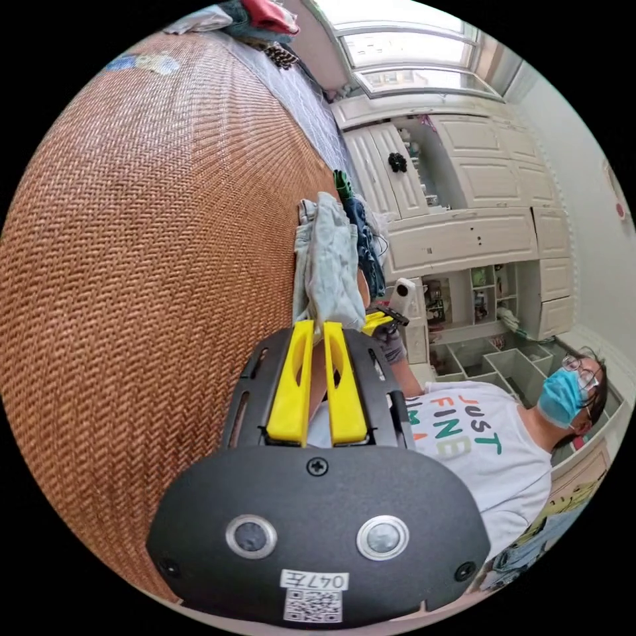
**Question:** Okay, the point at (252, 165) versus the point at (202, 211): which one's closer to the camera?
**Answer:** point at (202, 211)

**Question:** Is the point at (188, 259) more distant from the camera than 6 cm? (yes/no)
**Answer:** yes

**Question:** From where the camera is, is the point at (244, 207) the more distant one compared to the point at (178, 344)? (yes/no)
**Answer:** yes

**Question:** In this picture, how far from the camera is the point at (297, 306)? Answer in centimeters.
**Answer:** 24.7

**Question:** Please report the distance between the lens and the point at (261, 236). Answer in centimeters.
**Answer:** 19.9

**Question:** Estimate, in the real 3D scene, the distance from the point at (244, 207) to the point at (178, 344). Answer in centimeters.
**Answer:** 15.9

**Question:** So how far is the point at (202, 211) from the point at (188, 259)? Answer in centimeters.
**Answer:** 4.8

